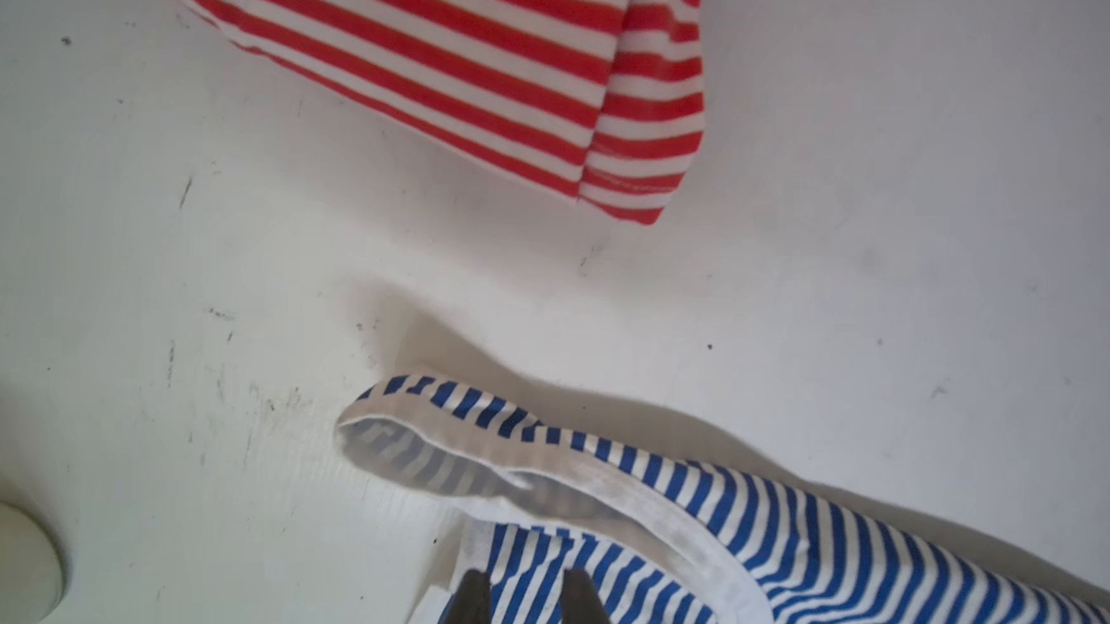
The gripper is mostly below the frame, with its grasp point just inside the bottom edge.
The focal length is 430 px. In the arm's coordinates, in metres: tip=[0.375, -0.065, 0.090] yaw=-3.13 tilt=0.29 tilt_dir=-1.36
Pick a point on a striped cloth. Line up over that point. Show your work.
Striped cloth: pixel (543, 70)
Where the gripper would land: (532, 475)
Error right in the image ~ 0.003 m
Error up in the image ~ 0.114 m
Image right, in the arm's axes = (cos(yaw), sin(yaw)) = (cos(-3.13), sin(-3.13)) = (-1.000, -0.012)
Image up, in the arm's axes = (-sin(yaw), cos(yaw)) = (0.012, -1.000)
Move = error right * image right + error up * image up = 0.003 * (-1.000, -0.012) + 0.114 * (0.012, -1.000) = (-0.002, -0.114) m
Target = tip + move = (0.375, -0.065) + (-0.002, -0.114) = (0.373, -0.179) m
Distance to move = sqrt((-0.002)**2 + (-0.114)**2) = 0.114 m
Lined up before the move (within 0.02 m)? 0.114 >= 0.02, so no
